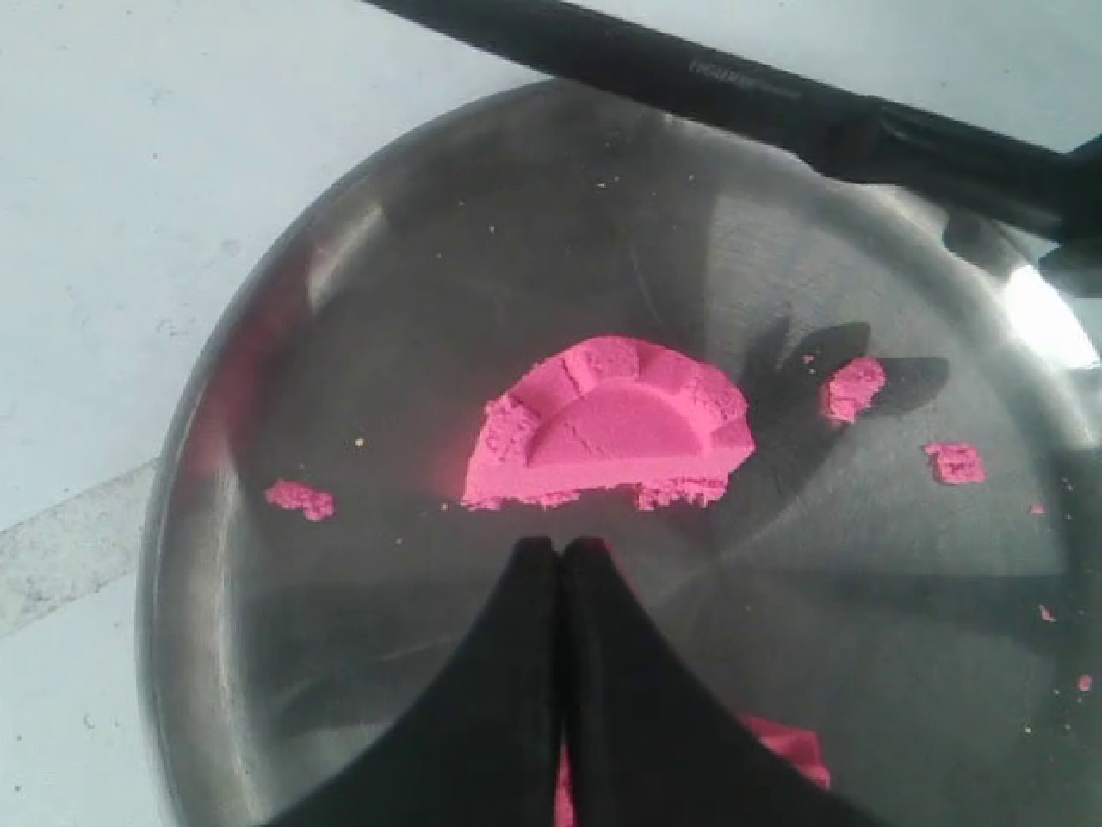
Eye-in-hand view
Would shoving the plate at pixel (x=851, y=598) rightward bring it closer to the middle of the picture?
no
In a horizontally flipped, selfie-style version of this photo, is the plate at pixel (x=851, y=598) on the right or left?
left
